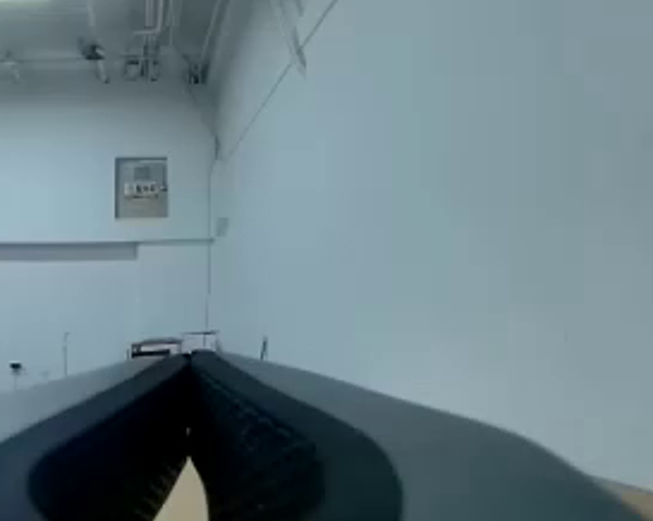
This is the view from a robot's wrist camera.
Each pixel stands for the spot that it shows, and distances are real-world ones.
**Question:** What's the straight distance from pixel (326, 132) over to pixel (314, 51)? Tell me briefly.
**Answer:** approx 0.35 m

**Question:** What's the straight distance from pixel (350, 182) over to pixel (496, 72)? Tell me briefly.
**Answer:** approx 0.64 m

**Question:** What's the straight distance from pixel (70, 103) over to pixel (80, 158)? Tell me briefly.
**Answer:** approx 0.54 m

**Question:** How much farther into the scene does pixel (80, 158) lie than pixel (496, 72)? Tell me briefly.
**Answer:** 1.69 m, approximately.

